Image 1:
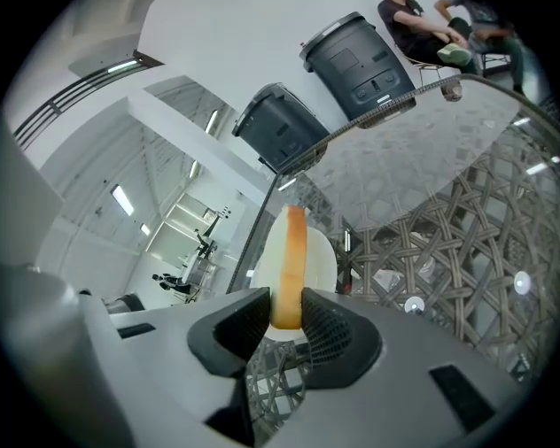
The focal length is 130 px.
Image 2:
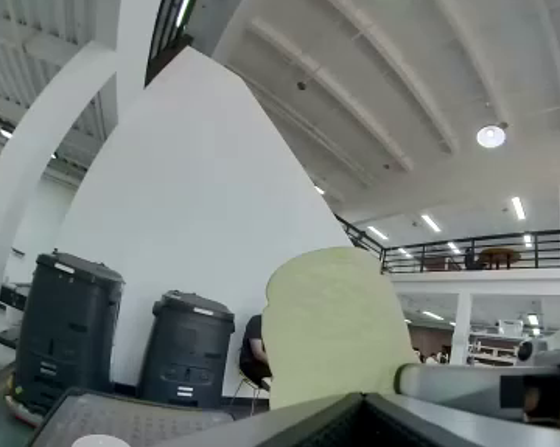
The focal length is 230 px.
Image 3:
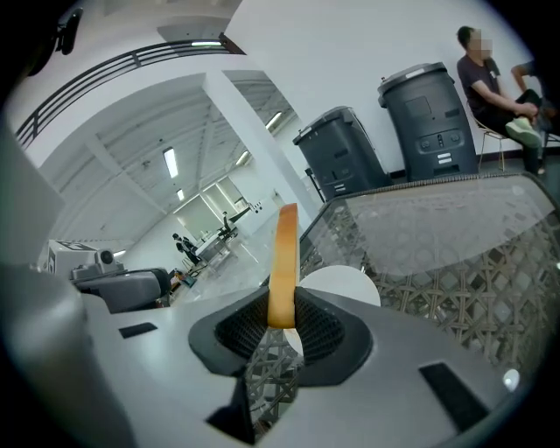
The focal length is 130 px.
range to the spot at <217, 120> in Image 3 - 208.4 cm
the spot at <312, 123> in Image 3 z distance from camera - 95.2 cm
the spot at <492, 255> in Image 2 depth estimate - 384.9 cm
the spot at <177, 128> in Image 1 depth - 96.2 cm
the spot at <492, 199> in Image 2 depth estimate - 455.8 cm
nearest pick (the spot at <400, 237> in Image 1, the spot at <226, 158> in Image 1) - the spot at <400, 237> in Image 1
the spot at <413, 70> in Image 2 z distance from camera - 454.5 cm
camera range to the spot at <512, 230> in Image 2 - 536.5 cm
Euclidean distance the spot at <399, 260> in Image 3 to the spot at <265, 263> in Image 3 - 235.3 cm
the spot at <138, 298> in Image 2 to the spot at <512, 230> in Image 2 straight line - 942.6 cm
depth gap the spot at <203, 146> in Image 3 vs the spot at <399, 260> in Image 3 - 264.0 cm
